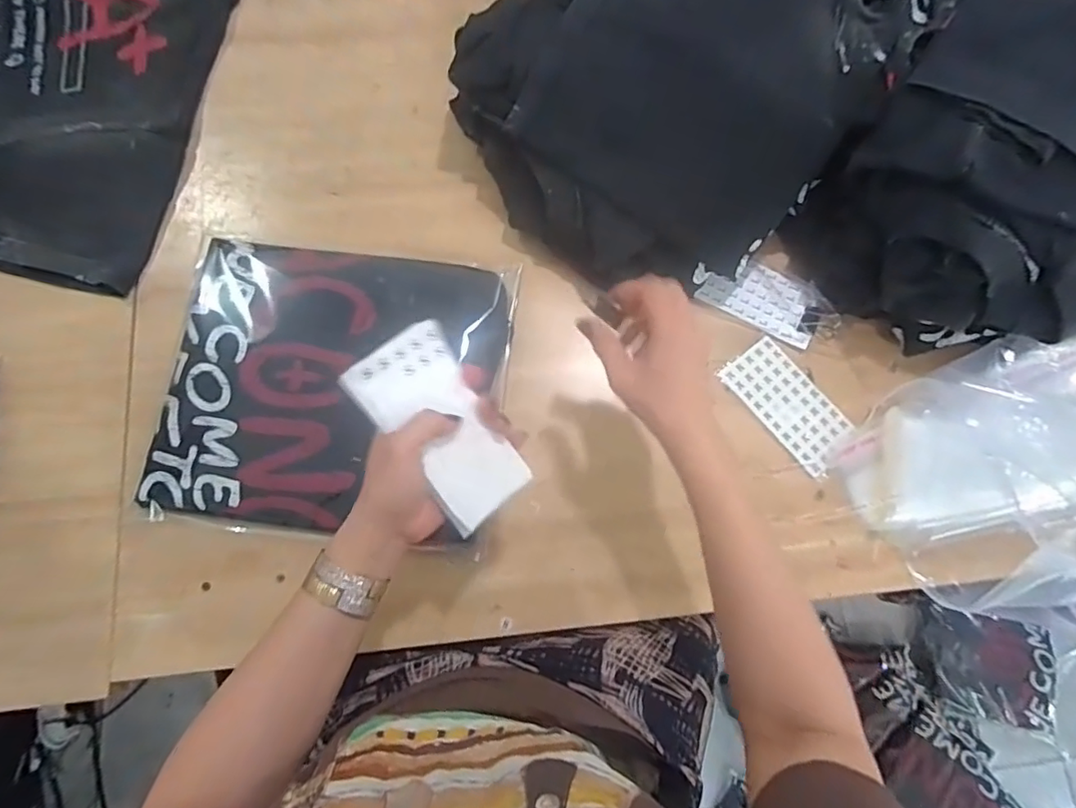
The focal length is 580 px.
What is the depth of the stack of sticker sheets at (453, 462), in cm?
40.9
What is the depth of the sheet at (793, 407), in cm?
58.1
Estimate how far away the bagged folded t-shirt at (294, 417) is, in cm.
56.1
